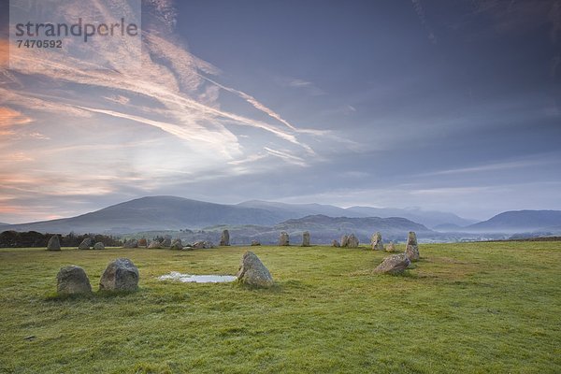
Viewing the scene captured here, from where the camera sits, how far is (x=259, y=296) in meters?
18.0

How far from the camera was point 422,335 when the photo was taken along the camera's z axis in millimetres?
12438

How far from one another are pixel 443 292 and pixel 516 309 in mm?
3818

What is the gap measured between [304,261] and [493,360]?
22.8 metres

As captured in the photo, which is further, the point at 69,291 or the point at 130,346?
the point at 69,291

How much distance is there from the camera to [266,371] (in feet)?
31.2

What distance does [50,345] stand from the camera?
1178 cm

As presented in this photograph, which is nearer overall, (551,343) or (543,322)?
(551,343)

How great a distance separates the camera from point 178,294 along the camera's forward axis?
1792 cm

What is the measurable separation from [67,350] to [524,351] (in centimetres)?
1577

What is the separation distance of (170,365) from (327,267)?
770 inches

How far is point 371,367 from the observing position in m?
9.86

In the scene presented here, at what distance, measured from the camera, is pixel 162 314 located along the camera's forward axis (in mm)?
15117

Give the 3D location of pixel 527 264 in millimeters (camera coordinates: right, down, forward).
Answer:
(21644, 6751, 28531)

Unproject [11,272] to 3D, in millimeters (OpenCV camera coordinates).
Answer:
(-20666, 6577, 25062)

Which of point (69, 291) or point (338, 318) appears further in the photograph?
point (69, 291)

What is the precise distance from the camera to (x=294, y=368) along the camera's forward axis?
31.7ft

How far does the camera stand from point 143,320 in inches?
563

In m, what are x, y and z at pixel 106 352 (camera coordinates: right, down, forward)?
(-5.95, 5.63, 11.12)

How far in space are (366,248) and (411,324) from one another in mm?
31050

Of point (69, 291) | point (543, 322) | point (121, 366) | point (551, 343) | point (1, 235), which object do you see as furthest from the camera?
point (1, 235)

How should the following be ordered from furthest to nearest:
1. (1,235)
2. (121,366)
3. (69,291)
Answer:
(1,235) → (69,291) → (121,366)

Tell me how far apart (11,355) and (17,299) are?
8113 millimetres
